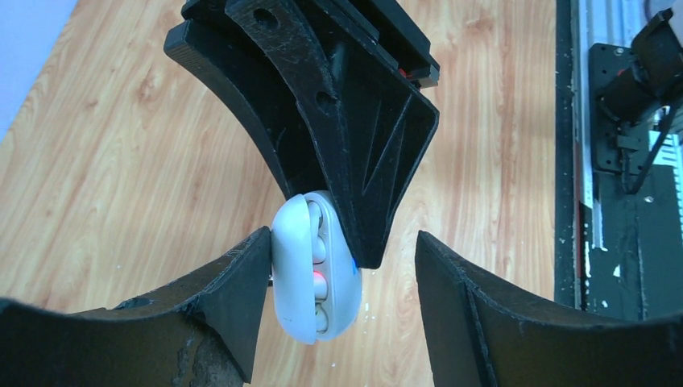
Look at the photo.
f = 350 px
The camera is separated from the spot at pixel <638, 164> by 44 cm.
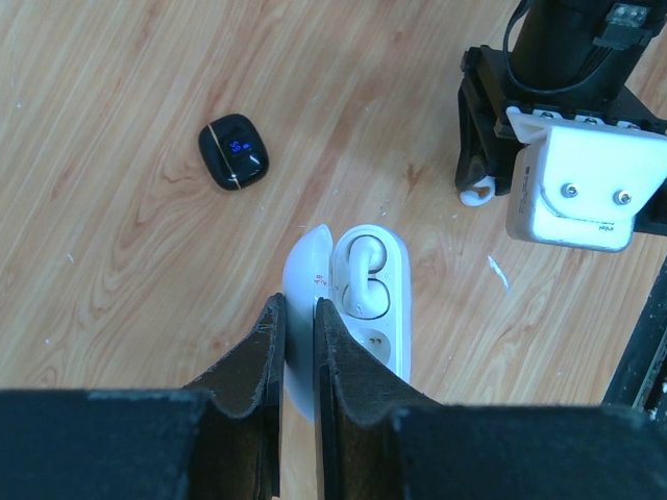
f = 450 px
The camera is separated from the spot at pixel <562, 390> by 35 cm.
